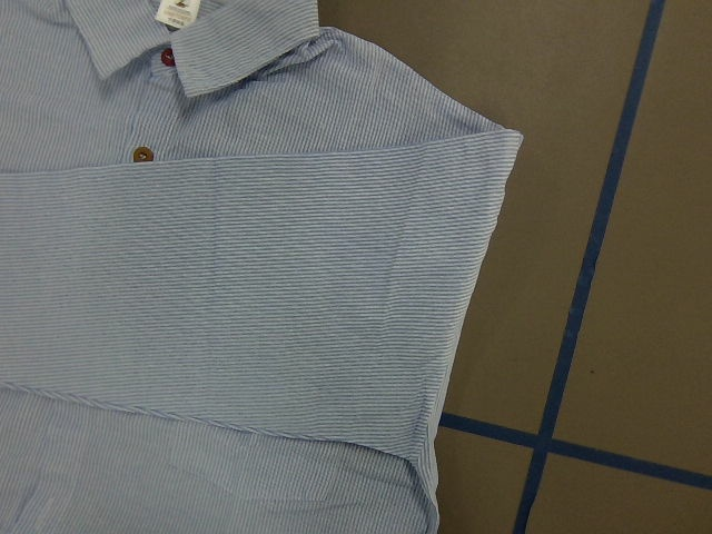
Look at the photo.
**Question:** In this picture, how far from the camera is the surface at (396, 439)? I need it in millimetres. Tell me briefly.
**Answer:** The depth of the surface at (396, 439) is 342 mm.

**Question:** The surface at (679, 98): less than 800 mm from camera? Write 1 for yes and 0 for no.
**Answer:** 1

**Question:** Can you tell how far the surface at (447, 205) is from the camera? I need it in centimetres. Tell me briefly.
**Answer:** Looking through the camera, the surface at (447, 205) is about 33.3 cm away.

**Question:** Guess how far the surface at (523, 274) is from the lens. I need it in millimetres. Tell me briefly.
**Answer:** From the lens, the surface at (523, 274) is about 355 mm away.

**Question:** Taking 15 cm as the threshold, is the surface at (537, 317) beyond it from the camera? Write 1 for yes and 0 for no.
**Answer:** 1

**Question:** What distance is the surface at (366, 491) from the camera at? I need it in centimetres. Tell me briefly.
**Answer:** The camera is separated from the surface at (366, 491) by 34.7 cm.

